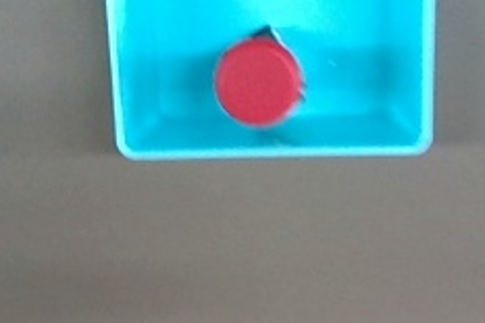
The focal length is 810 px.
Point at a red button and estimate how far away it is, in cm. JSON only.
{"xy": [261, 84], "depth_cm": 35.5}
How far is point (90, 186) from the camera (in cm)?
45.3
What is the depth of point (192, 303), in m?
0.470
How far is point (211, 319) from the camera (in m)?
0.472
